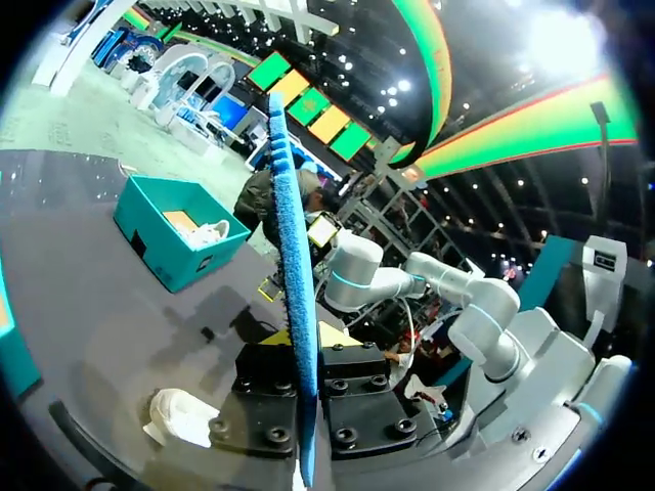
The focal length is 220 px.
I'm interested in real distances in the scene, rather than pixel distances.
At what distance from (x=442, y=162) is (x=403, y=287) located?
567.5cm

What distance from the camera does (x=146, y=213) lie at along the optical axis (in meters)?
0.384

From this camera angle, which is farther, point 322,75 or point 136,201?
point 322,75

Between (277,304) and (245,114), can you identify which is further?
(245,114)

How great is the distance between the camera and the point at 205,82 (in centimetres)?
407.9

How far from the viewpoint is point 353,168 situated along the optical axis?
731.8 cm

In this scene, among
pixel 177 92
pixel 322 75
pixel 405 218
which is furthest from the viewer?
pixel 322 75

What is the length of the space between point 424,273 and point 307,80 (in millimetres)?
8082

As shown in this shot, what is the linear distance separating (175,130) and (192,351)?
5855 mm

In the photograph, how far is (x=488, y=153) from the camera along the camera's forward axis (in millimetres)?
3394

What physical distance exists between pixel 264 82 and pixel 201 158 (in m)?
3.694

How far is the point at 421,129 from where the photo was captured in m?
4.866

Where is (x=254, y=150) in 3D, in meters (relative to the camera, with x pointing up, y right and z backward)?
(3.165, -2.226, -6.568)

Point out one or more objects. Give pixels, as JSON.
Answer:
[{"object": "insole", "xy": [292, 308]}]

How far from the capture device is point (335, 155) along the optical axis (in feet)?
23.841

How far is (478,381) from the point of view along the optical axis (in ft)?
1.376

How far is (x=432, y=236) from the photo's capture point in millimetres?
2372

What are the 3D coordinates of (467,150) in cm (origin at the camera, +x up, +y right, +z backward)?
(220.4, 342.9, -386.3)
